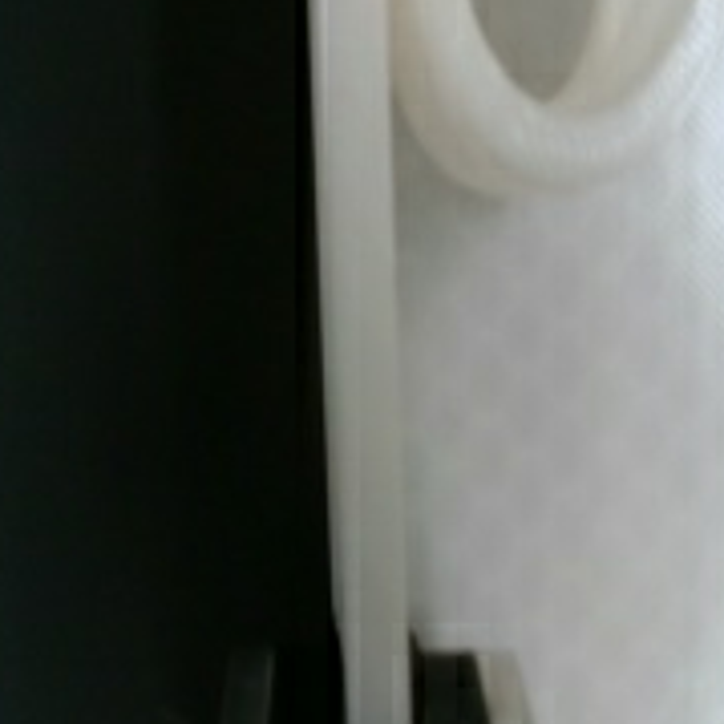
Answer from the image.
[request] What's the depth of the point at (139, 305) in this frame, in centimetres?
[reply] 9.3 centimetres
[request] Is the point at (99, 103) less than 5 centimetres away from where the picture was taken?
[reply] no
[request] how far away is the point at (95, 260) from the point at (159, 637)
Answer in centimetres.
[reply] 3.3 centimetres
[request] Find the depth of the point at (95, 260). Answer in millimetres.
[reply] 92 millimetres
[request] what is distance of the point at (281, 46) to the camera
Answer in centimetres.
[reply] 9.2 centimetres
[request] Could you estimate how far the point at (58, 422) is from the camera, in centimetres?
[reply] 9.3 centimetres
